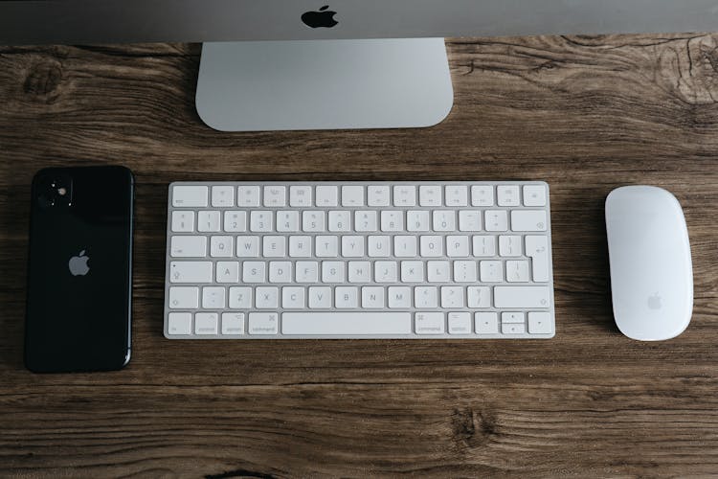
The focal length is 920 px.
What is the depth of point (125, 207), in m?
0.694
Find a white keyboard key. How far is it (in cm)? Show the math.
Location: (347, 323)
Opposite edges: (281, 324), (411, 323)
Size in pixels = √((411 − 281)² + (324 − 323)²) = 130 px
True size ≈ 9.4 cm
Depth = focal length × true size ÷ size in pixels = 920 × 9.4 ÷ 130 = 66.5 cm
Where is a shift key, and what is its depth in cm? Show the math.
Location: (522, 297)
Opposite edges: (494, 296), (549, 297)
Size in pixels = √((549 − 494)² + (297 − 296)²) = 55 px
True size ≈ 4.1 cm
Depth = focal length × true size ÷ size in pixels = 920 × 4.1 ÷ 55 = 68.6 cm
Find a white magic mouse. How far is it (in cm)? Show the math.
Location: (648, 262)
Opposite edges: (639, 186), (658, 339)
Size in pixels = √((658 − 639)² + (339 − 186)²) = 154 px
True size ≈ 11.1 cm
Depth = focal length × true size ÷ size in pixels = 920 × 11.1 ÷ 154 = 66.3 cm
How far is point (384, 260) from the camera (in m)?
0.681
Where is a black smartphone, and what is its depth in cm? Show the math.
Location: (80, 269)
Opposite edges: (75, 371), (86, 168)
Size in pixels = √((86 − 75)² + (371 − 168)²) = 203 px
True size ≈ 15.1 cm
Depth = focal length × true size ÷ size in pixels = 920 × 15.1 ÷ 203 = 68.4 cm
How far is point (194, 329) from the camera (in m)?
0.674
